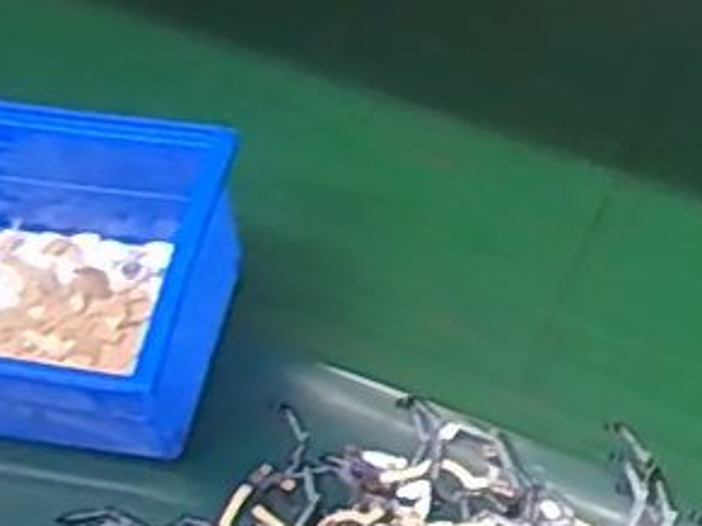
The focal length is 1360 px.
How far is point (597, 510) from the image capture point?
1.513 ft

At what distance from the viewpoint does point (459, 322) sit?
1.727 ft

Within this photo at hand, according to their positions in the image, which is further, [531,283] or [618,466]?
[531,283]

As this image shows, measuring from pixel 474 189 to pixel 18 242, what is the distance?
0.179 m

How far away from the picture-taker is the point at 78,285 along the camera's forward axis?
1.725 feet

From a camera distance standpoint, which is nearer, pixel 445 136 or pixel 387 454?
pixel 387 454

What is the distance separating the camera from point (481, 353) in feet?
1.708

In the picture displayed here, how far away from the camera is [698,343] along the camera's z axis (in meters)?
0.522

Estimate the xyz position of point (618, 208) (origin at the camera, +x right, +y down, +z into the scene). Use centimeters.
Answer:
(10.8, -2.2, 54.3)

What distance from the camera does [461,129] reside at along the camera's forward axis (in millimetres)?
566

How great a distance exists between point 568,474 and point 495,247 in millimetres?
106

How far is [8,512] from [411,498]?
0.144 metres

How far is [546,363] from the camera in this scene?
520mm

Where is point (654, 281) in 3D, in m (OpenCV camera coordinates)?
(0.120, 0.007, 0.533)

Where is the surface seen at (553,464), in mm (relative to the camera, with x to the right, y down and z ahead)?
(71, 71, 476)

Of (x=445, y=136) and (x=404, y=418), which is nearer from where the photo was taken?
(x=404, y=418)

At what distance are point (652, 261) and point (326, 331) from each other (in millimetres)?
132

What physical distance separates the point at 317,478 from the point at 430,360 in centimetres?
6.6

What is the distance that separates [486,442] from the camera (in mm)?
480

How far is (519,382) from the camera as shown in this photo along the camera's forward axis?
0.517 meters

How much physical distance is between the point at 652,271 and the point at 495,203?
0.069 m
